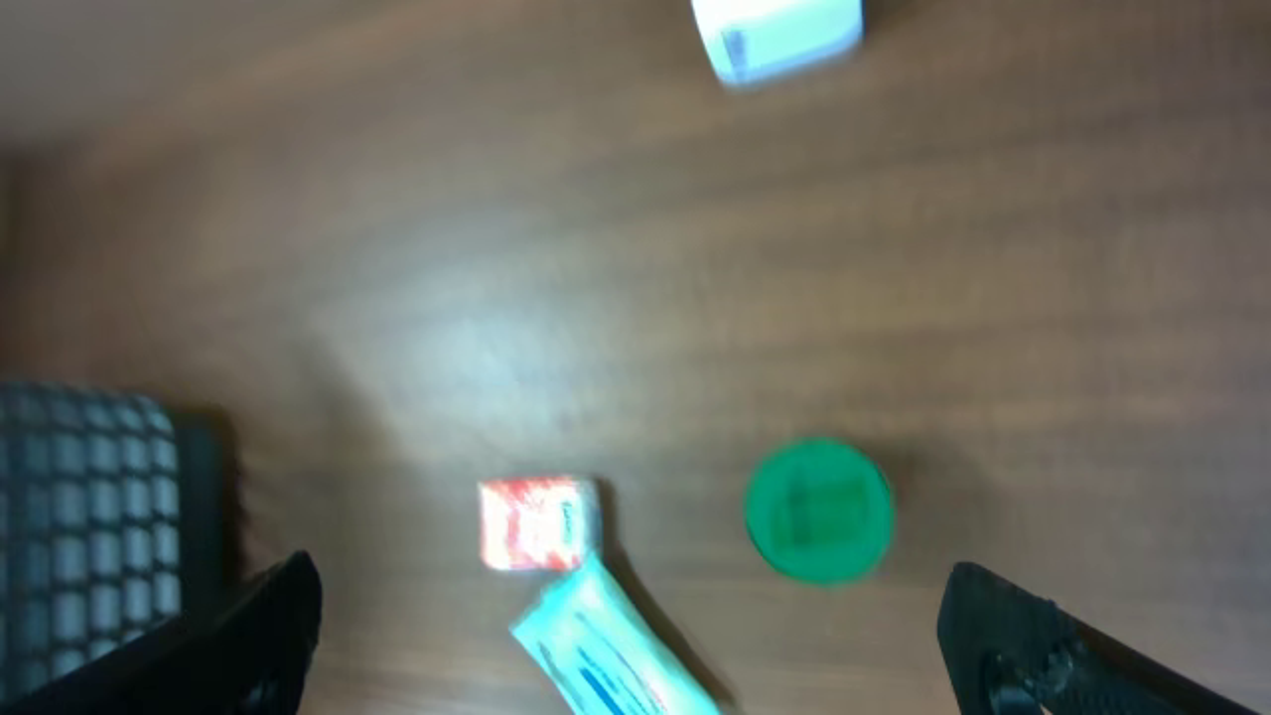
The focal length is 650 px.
**Question:** Verify: width of the green-lidded jar near x=819, y=497 > 0.033 m? (yes/no)
**Answer:** Yes.

**Question:** In this picture, how far from the camera is the green packet near x=584, y=634? Reply in plain English.
**Answer:** That's 0.38 m.

